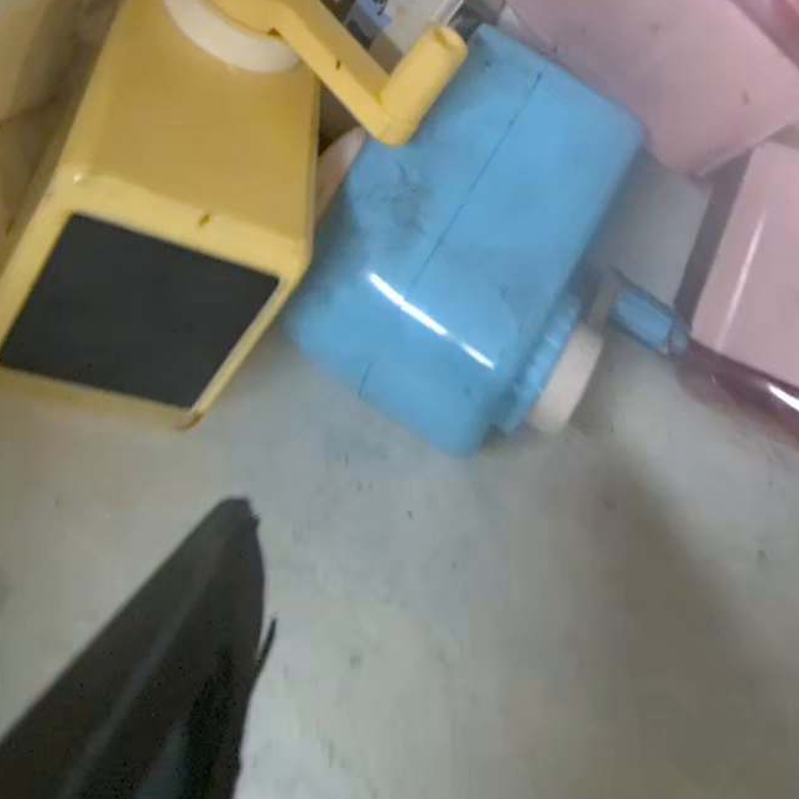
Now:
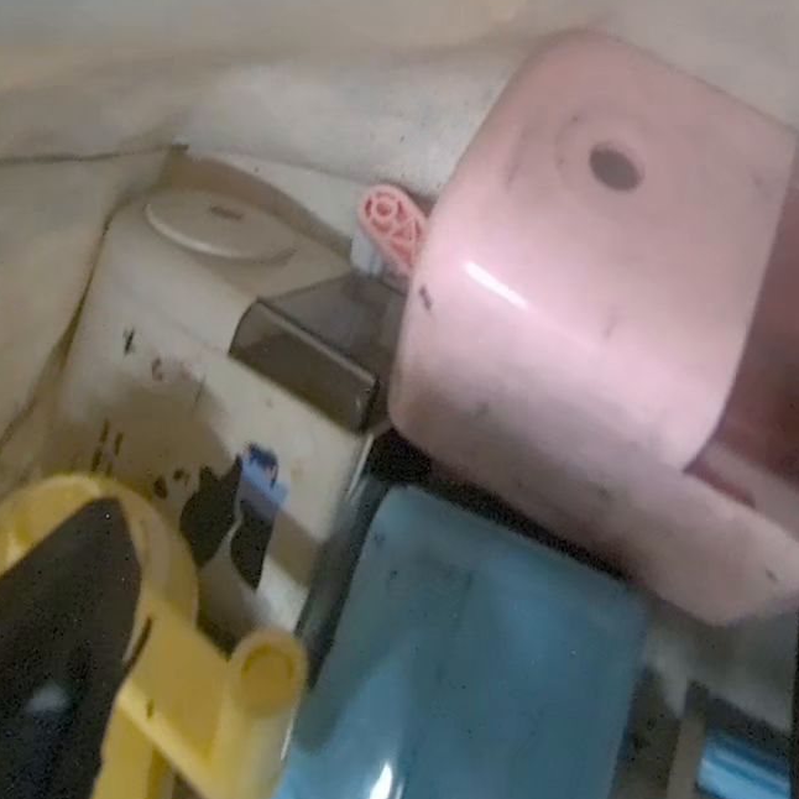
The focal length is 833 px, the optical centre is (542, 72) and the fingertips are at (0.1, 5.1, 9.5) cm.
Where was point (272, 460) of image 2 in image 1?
out of view
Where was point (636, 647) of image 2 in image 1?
[629, 156]
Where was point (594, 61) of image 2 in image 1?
out of view
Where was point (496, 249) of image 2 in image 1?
out of view
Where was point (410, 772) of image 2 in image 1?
[478, 177]
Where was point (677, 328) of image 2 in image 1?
out of view
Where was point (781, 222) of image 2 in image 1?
out of view
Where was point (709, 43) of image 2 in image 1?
out of view
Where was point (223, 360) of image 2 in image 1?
out of view
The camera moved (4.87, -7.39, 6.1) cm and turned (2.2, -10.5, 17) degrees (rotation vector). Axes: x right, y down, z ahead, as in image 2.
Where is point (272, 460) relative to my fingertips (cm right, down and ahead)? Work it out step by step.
Match in image 1: out of view, so can't triangulate
Depth by eye ≈ 16.1 cm
Right of the camera ≈ -5.2 cm
Down from the camera ≈ 7.0 cm
Offset = (right, down, depth) - fingertips = (-5.2, 7.0, 16.1) - (0.1, 5.1, 9.5) = (-5.3, 1.9, 6.6) cm
Between the fingers? no
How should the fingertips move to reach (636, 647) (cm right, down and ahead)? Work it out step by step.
Match in image 1: (629, 156)
Lens distortion: small
With the camera's turn undone = (629, 156) rotated by (-2.2, 10.5, -17) degrees = (814, 138)
Disparity in y = 138 - 647 = -509 px
Pixels from centre = 138 - 72 = 66 px
Depth = (focal length · move down - pixels from centre · move ahead) / disparity = (833 · (-7.39) - 66 · 6.1) / (-509) = (-6155.87 - 402.6) / (-509) = -6558.47 / (-509) = 12.9 cm
Right of the camera ≈ 1.4 cm
Down from the camera ≈ 8.3 cm
Offset = (right, down, depth) - fingertips = (1.4, 8.3, 12.9) - (0.1, 5.1, 9.5) = (1.3, 3.2, 3.4) cm
Between the fingers? no
